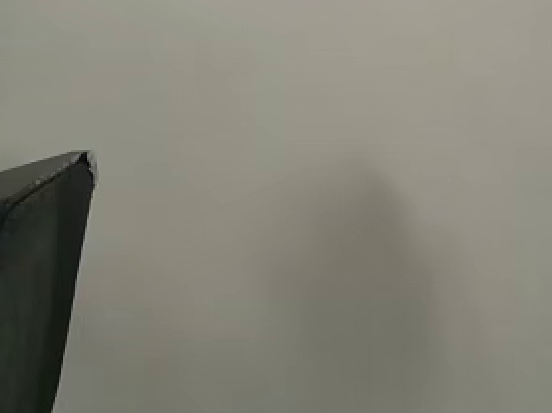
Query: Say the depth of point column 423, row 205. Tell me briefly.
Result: Maybe 0.144 m.
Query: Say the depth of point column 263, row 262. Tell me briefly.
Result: Around 0.130 m.
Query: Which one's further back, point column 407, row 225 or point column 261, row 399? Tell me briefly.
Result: That would be point column 407, row 225.
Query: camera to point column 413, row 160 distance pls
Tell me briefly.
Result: That's 0.148 m.
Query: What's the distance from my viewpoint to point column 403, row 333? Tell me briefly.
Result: Depth: 0.132 m.
